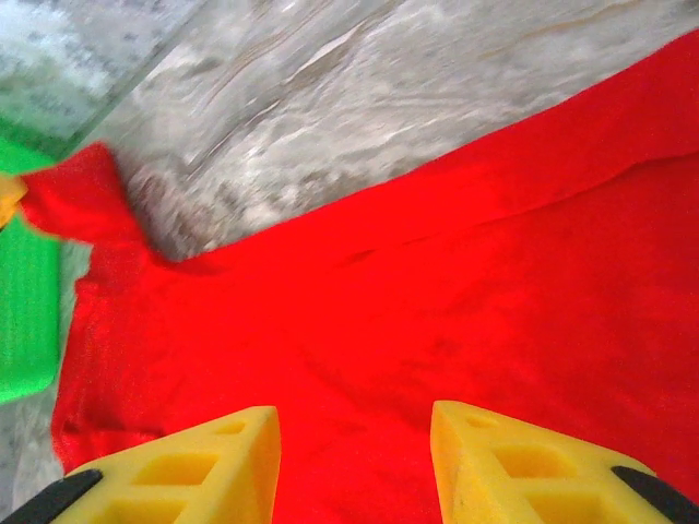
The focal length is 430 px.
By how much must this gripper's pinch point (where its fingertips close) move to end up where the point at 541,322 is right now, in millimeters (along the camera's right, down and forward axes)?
(77, -11, 81)

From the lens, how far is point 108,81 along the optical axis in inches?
19.40

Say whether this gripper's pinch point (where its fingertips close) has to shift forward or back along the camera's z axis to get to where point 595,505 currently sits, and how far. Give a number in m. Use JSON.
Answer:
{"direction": "back", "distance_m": 0.035}

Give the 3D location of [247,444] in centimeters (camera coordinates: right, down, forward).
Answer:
(-1.8, 3.1, 7.2)

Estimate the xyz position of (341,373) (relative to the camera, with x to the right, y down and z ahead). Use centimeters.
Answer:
(-0.5, 6.2, 23.7)

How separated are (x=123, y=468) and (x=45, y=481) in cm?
61.8

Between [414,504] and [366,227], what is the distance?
0.138 meters

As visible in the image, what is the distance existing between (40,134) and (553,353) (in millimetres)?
686

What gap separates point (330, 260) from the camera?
0.815ft

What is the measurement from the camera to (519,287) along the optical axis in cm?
18.1

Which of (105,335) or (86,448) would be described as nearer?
(86,448)

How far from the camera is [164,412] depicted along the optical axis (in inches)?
13.75

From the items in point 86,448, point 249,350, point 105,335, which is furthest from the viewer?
point 105,335

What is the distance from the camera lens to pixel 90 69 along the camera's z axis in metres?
0.470

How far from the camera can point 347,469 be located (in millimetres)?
228

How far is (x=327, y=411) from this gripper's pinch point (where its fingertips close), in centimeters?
15.6

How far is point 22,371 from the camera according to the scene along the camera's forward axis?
482 mm

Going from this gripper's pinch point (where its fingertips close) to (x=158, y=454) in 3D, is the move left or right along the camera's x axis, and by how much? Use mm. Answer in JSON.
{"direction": "left", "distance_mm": 33}

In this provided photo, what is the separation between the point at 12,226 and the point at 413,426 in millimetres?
537

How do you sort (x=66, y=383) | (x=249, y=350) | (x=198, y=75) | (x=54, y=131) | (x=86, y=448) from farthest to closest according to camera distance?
(x=54, y=131) → (x=66, y=383) → (x=86, y=448) → (x=198, y=75) → (x=249, y=350)

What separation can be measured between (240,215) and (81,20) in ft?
0.925

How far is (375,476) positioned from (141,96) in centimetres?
42.4

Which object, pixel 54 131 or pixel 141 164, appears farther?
pixel 54 131

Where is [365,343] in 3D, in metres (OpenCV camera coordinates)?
(0.008, 0.043, 0.229)

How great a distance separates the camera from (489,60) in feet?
0.653

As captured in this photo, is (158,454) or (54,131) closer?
(158,454)

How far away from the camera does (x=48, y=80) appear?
480 millimetres
